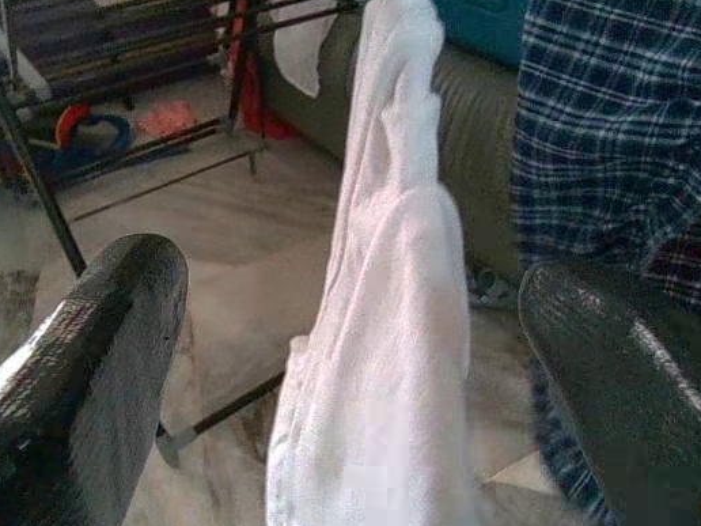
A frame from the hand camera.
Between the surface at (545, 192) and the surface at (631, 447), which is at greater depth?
The surface at (545, 192).
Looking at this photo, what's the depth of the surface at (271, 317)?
38.8 inches.
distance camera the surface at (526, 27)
13.9 inches.
